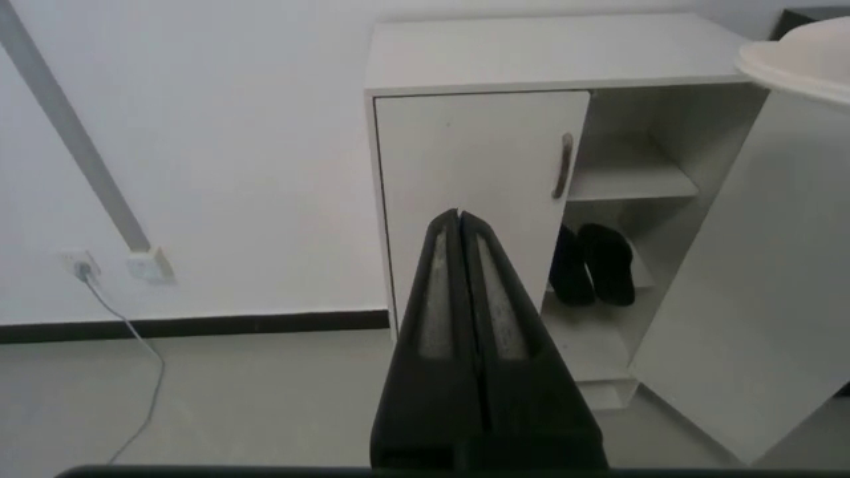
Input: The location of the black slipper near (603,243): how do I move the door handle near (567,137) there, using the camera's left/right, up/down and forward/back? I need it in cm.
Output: right: 21.1 cm, down: 14.5 cm and forward: 38.1 cm
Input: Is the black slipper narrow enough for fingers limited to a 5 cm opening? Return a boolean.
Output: false
